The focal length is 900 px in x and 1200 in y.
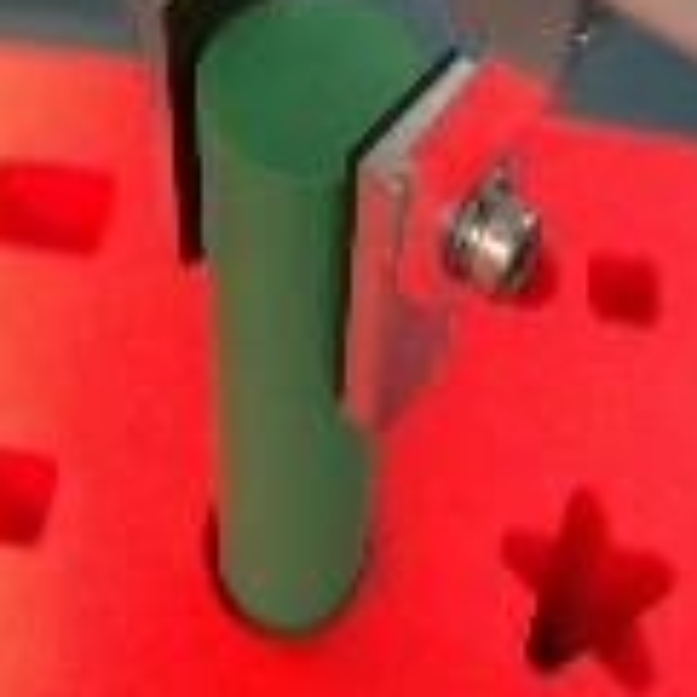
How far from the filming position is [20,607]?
0.180 metres

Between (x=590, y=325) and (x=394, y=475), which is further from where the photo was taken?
(x=590, y=325)

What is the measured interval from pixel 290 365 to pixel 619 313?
0.143 metres

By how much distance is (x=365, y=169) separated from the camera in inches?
4.46

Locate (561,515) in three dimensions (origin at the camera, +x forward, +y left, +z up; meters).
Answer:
(0.204, -0.047, -0.028)

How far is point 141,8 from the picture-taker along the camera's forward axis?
0.414 ft

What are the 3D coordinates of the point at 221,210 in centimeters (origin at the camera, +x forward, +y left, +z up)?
(12.5, 1.8, 1.4)

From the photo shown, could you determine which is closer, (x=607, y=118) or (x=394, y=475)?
(x=394, y=475)

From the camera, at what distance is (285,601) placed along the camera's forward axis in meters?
0.176

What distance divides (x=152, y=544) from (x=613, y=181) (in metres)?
0.148

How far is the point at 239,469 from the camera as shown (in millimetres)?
156

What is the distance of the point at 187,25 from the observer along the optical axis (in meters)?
0.127

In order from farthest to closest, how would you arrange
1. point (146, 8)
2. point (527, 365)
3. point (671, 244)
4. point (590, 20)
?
point (671, 244) > point (527, 365) > point (146, 8) > point (590, 20)

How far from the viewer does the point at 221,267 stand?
0.430 ft

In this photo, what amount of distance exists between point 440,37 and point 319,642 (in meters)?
0.229

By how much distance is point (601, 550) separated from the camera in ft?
0.680

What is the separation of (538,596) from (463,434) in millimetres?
43

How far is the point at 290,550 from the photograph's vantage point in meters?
0.166

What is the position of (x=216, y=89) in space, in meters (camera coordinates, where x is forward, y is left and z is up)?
(0.124, 0.018, 0.026)

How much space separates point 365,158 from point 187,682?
0.098 m

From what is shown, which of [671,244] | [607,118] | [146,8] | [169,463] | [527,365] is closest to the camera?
[146,8]

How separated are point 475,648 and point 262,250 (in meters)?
0.092

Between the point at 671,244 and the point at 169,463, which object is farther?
the point at 671,244
